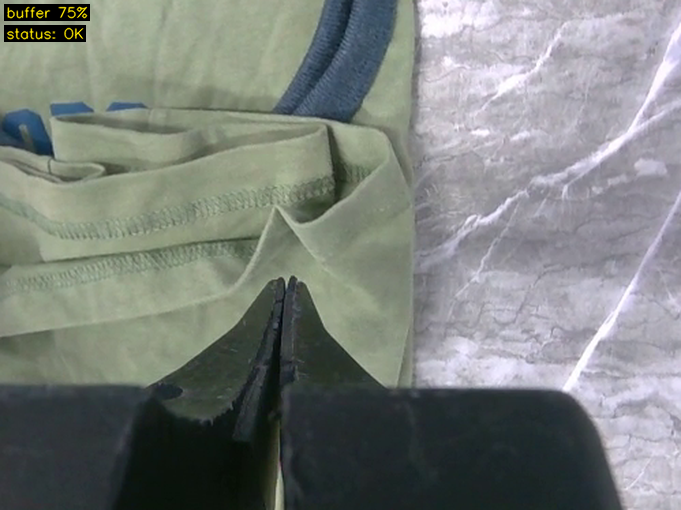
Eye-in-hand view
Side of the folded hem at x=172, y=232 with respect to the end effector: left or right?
Left.

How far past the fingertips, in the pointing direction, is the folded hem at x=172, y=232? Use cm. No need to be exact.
Roughly 3cm.

